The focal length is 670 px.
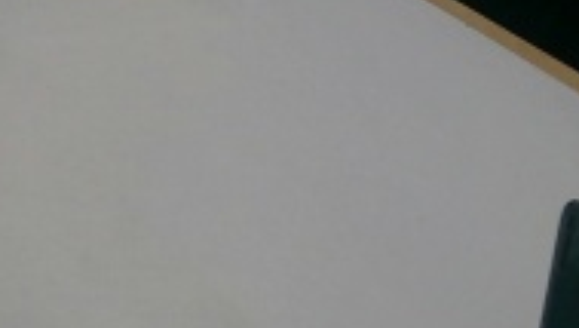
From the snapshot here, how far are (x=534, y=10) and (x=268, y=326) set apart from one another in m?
1.761

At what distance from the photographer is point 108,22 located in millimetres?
325

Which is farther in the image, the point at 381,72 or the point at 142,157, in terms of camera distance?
the point at 381,72

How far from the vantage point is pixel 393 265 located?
0.259 m

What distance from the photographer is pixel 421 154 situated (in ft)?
1.082

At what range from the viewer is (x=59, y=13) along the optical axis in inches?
12.49

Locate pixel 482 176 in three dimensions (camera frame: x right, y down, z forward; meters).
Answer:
(0.089, 0.006, 0.334)

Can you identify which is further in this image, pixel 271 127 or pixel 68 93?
pixel 271 127

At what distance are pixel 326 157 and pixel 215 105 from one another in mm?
54

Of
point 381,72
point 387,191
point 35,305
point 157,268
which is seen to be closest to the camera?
point 35,305

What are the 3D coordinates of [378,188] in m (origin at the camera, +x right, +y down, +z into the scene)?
(0.037, 0.011, 0.296)

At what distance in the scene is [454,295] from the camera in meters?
0.257

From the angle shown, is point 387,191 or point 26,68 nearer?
point 26,68

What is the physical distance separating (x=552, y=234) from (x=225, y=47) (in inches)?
6.98

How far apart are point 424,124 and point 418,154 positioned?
0.103ft

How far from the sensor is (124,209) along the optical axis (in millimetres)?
227

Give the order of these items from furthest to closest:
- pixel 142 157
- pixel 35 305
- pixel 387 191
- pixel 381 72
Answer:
pixel 381 72 → pixel 387 191 → pixel 142 157 → pixel 35 305

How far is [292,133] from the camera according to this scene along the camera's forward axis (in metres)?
0.305

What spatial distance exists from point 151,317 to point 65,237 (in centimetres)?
4.0

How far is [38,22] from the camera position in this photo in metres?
0.304

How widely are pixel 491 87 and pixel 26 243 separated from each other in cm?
30.5

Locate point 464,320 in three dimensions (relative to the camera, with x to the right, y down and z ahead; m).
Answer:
(0.061, 0.056, 0.249)

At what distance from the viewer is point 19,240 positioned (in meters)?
0.199
